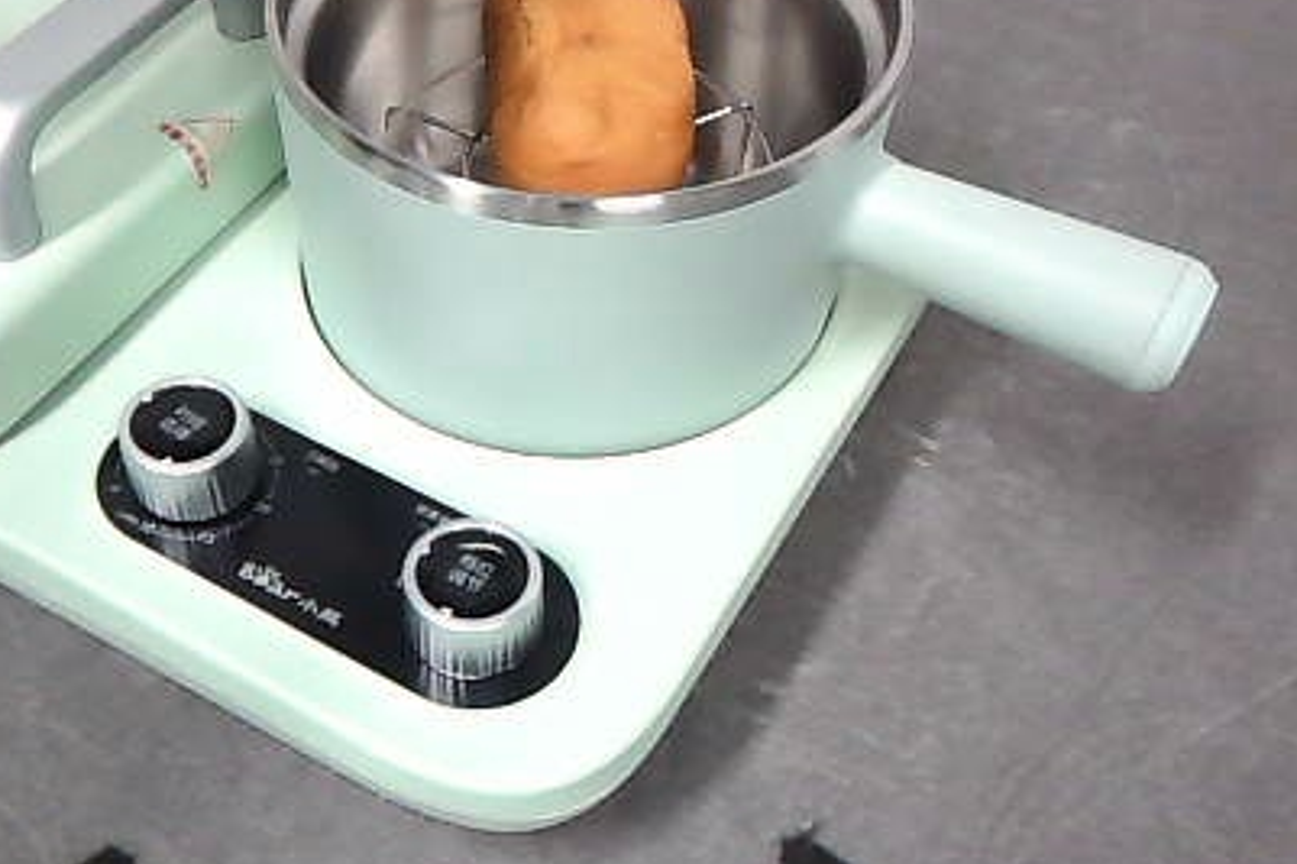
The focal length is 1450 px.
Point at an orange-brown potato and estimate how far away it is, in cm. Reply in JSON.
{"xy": [593, 63], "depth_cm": 34.9}
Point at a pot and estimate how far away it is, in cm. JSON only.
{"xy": [587, 257], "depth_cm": 32.4}
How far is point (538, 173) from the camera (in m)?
0.352
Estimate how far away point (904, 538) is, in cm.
43.0
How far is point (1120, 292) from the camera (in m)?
0.323
